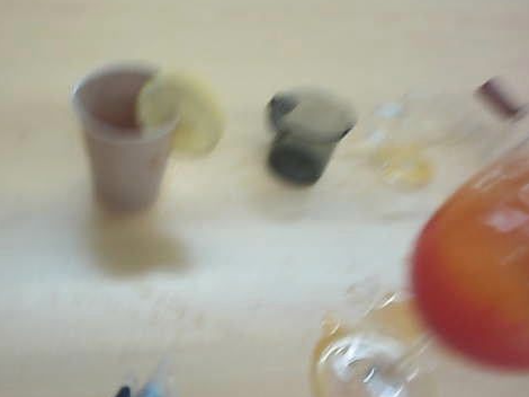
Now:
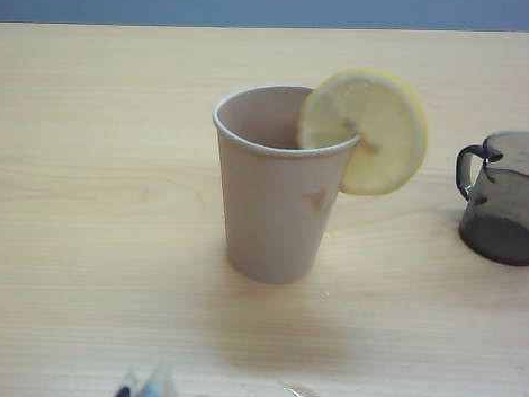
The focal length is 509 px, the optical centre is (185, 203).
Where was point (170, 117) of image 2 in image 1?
[41, 47]
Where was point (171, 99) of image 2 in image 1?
[41, 24]
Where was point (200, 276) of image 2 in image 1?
[76, 210]
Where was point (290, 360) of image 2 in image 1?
[141, 268]
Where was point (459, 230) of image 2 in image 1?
[267, 154]
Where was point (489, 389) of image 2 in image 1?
[263, 274]
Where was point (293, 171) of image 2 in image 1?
[133, 147]
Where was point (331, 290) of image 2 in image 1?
[172, 212]
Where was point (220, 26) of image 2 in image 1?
out of view
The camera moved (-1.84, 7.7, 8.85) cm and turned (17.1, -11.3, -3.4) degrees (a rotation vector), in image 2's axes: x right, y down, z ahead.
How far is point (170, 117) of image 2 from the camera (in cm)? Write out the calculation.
Same point in image 1: (41, 47)
Lens distortion: small
With the camera's turn undone = (41, 47) rotated by (-17.1, 11.3, 3.4) degrees = (154, 202)
Disparity in y = 202 - 117 = 85 px
Pixels from centre = 202 - 203 = -1 px
Depth = (focal length * move down - pixels from centre * move ahead) / disparity = (509 * 7.7 - (-1) * 8.85) / 85 = (3919.3 - (-8.85)) / 85 = 3928.15 / 85 = 46.2 cm
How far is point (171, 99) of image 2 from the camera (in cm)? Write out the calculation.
Same point in image 1: (41, 24)
Lens distortion: small
With the camera's turn undone = (41, 24) rotated by (-17.1, 11.3, 3.4) degrees = (156, 182)
Disparity in y = 182 - 99 = 83 px
Pixels from centre = 182 - 203 = -21 px
Depth = (focal length * move down - pixels from centre * move ahead) / disparity = (509 * 7.7 - (-21) * 8.85) / 83 = (3919.3 - (-185.85)) / 83 = 4105.15 / 83 = 49.5 cm
